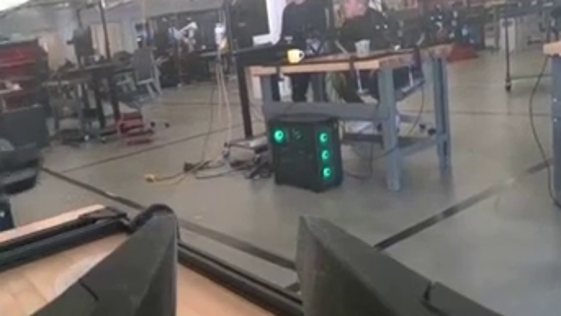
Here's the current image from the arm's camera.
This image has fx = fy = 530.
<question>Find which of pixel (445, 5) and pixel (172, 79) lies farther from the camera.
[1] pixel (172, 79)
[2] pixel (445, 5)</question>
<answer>[1] pixel (172, 79)</answer>
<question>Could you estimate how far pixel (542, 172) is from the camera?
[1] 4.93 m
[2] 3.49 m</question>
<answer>[2] 3.49 m</answer>
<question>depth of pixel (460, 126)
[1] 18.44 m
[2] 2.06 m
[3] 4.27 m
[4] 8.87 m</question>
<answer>[3] 4.27 m</answer>
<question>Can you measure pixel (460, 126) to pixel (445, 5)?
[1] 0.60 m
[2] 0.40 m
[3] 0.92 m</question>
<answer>[3] 0.92 m</answer>
